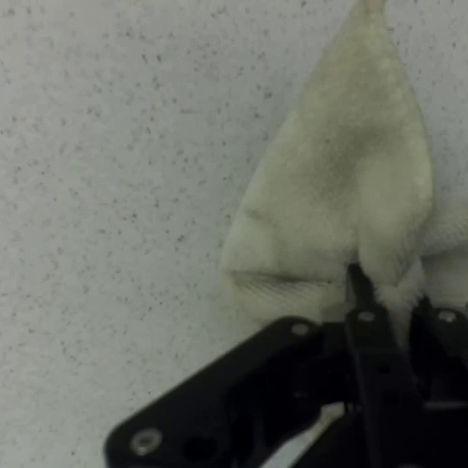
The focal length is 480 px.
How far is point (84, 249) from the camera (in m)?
0.226
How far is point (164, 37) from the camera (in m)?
0.204
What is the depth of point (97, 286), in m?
0.233
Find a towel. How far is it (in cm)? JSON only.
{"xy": [338, 175], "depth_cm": 15.8}
